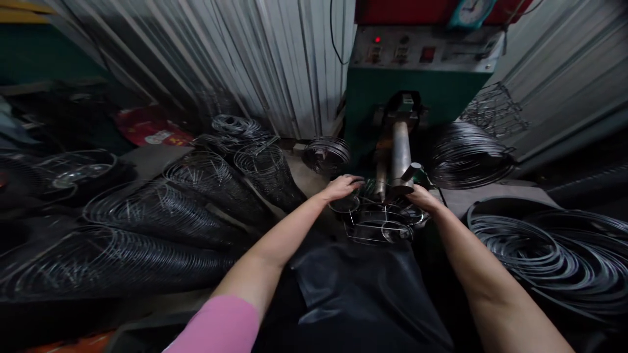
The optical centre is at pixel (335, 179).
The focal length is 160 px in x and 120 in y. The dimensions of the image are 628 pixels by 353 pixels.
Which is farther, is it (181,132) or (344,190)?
(181,132)

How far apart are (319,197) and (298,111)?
1.117 meters

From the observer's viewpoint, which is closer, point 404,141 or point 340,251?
point 404,141

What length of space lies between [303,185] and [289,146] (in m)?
0.532

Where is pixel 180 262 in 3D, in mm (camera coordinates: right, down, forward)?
(-549, 393, 552)

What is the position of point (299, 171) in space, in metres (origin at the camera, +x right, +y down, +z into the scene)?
(-0.316, -0.088, 1.366)

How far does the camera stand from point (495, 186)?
0.726 metres

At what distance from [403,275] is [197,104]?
1760 mm

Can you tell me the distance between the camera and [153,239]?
49.7 cm

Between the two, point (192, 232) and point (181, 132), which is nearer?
point (192, 232)

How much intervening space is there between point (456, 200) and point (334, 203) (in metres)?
0.607

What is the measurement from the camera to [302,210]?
32.4 centimetres

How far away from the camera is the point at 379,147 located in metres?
0.598

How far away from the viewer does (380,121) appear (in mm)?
475

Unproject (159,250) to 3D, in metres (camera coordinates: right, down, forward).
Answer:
(-0.566, 0.304, 0.499)

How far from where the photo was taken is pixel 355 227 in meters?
1.012

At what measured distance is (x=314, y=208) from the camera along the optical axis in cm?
33.3

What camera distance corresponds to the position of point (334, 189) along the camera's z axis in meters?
0.368

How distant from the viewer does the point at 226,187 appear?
0.689 metres

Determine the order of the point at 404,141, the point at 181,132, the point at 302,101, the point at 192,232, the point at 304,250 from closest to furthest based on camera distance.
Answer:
the point at 404,141 → the point at 304,250 → the point at 192,232 → the point at 302,101 → the point at 181,132

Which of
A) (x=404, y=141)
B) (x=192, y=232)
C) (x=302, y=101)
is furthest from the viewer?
(x=302, y=101)

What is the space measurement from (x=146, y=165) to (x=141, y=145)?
0.246 m

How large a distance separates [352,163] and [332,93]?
73.3 cm
